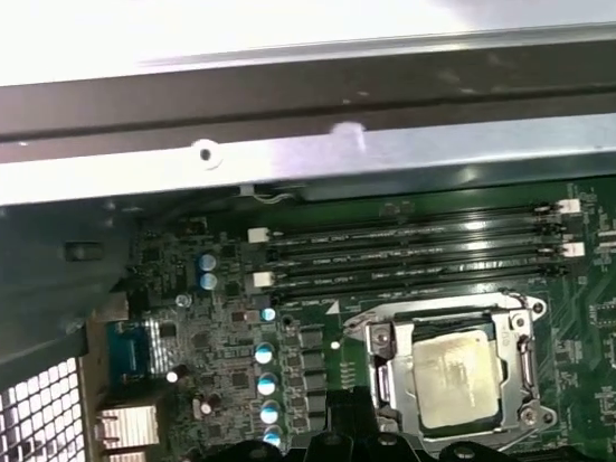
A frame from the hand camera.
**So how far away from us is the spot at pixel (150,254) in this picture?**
approximately 21.9 centimeters

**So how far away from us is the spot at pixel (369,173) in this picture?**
approximately 7.3 centimeters

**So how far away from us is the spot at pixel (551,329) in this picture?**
approximately 21.9 centimeters

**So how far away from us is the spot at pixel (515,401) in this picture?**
approximately 21.1 centimeters

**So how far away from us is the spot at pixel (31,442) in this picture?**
approximately 14.9 centimeters

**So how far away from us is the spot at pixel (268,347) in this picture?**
approximately 21.2 centimeters

